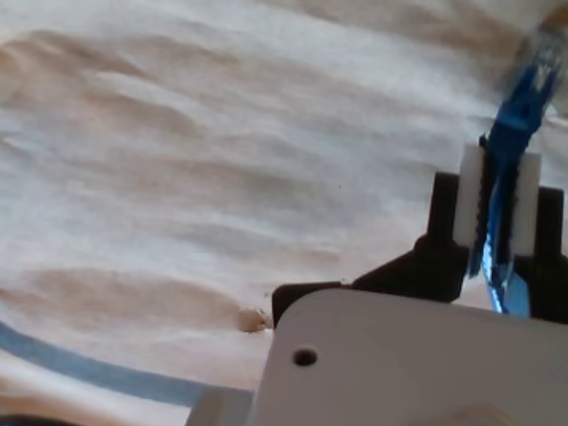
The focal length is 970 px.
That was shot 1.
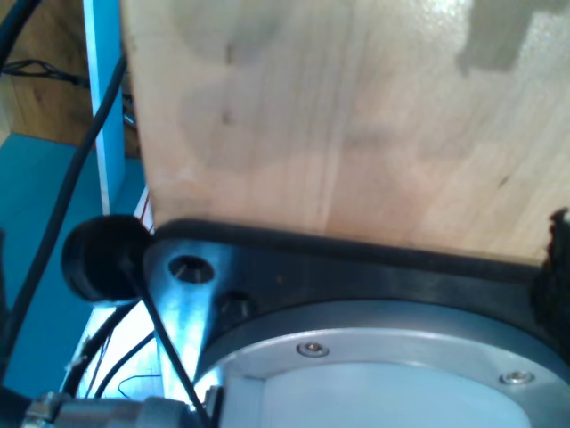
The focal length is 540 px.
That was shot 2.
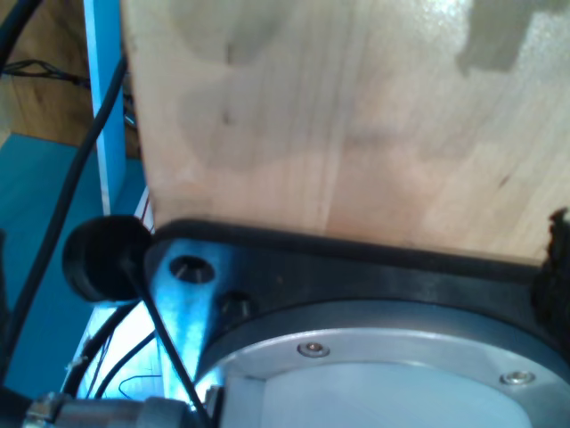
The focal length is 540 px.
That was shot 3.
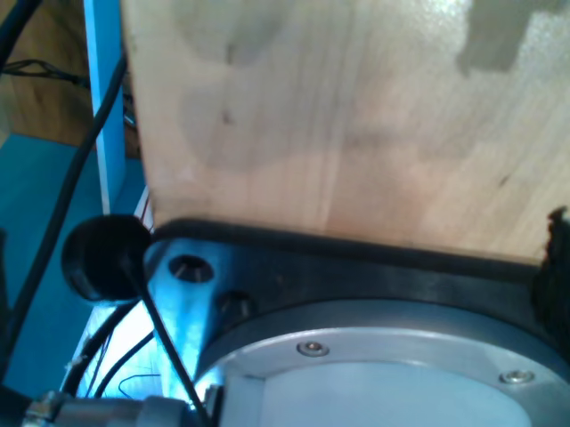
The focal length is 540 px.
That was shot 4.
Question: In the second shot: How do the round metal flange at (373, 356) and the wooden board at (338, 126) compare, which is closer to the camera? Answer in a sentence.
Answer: The nearer one is the wooden board.

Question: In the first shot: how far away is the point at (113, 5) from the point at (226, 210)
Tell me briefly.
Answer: ~10.4 cm

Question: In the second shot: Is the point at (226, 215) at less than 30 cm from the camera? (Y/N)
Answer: Y

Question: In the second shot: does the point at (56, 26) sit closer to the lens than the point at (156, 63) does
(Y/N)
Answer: N

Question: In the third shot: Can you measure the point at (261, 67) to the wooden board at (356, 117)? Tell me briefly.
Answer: approx 2.0 cm

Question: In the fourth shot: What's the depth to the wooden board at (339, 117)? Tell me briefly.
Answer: Roughly 10.2 cm.

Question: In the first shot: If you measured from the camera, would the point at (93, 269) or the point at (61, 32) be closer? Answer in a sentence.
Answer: The point at (61, 32) sits closer.

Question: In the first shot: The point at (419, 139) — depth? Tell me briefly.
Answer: 32.2 cm or so.

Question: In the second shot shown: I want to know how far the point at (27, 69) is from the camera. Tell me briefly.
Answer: Close to 116.9 cm.

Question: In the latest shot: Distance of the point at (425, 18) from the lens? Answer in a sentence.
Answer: It's 8.7 cm away.

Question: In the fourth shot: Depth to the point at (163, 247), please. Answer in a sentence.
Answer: The depth is 12.9 cm.

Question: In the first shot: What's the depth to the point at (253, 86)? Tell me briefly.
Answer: About 31.0 cm.

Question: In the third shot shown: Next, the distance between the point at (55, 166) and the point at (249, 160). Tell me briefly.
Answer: 136.0 cm

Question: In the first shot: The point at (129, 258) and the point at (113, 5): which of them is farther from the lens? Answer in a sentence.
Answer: The point at (129, 258) is deeper.

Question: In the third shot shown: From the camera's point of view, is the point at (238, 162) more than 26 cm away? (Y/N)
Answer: N

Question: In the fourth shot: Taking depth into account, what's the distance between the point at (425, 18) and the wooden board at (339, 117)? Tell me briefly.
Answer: Best guess: 2.3 cm.

